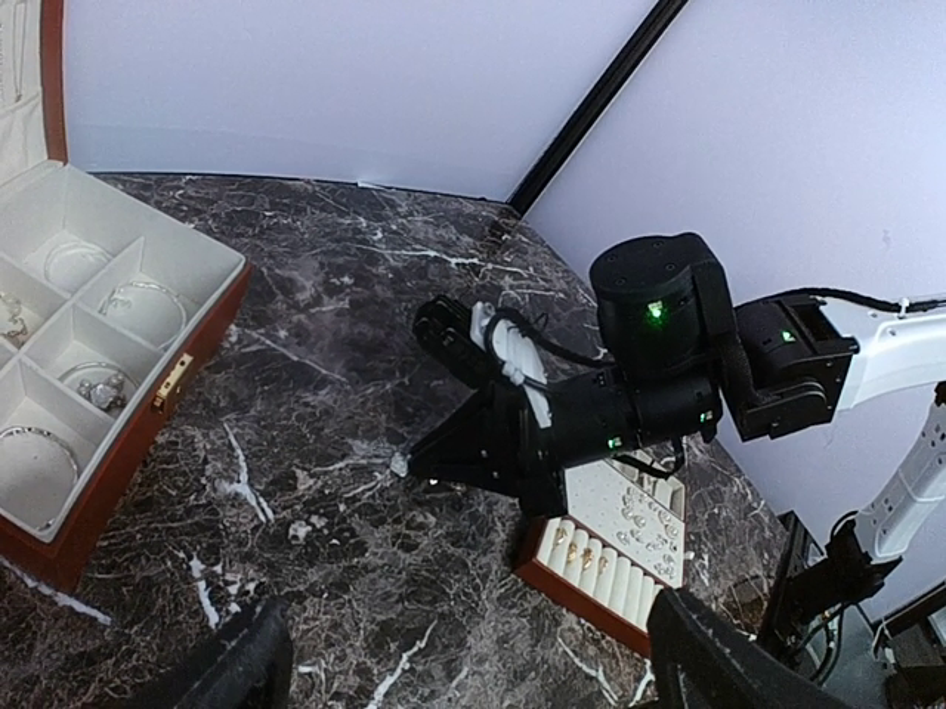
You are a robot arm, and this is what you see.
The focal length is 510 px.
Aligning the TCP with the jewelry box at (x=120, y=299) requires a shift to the left.
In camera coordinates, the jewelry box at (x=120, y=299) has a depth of 12 inches.
